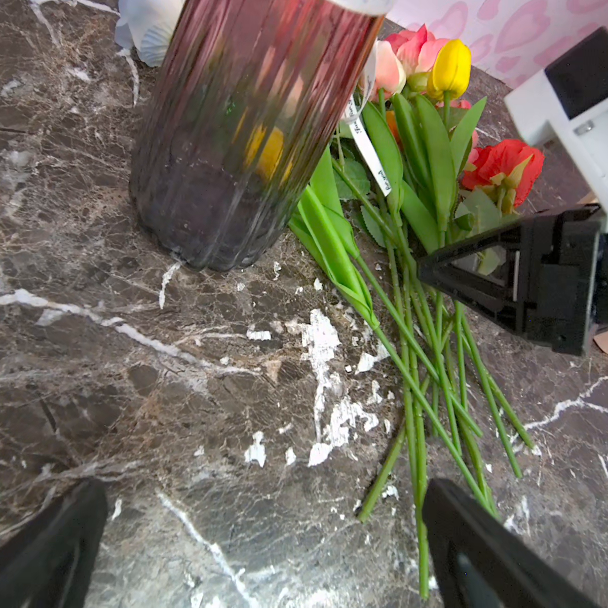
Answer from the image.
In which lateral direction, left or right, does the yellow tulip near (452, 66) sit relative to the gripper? right
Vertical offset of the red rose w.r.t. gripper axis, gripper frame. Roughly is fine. up by 2 inches
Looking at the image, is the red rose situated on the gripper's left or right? right
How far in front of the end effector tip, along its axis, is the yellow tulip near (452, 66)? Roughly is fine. 12 inches
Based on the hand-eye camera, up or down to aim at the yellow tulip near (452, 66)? up
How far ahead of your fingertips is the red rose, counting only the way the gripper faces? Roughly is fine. 14 inches
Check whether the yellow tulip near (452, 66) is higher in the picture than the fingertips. yes
